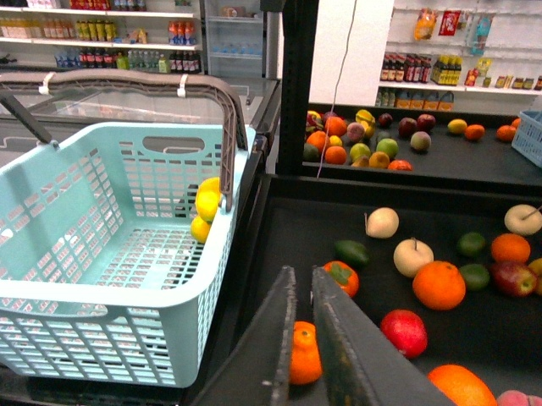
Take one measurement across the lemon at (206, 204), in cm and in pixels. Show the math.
True size ≈ 4.4 cm
Edge pixels: (203, 219), (209, 191)
Size in the image = √((209 - 203)² + (219 - 191)²) = 29 px
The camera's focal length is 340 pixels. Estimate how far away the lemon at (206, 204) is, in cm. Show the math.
Depth = focal length × true size / size in the image = 340 × 4.4 / 29 = 51.6 cm
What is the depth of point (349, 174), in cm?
105.2
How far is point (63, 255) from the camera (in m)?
0.458
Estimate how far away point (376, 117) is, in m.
1.651
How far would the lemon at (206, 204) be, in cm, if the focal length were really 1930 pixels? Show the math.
Depth = focal length × true size / size in the image = 1930 × 4.4 / 29 = 292.8 cm
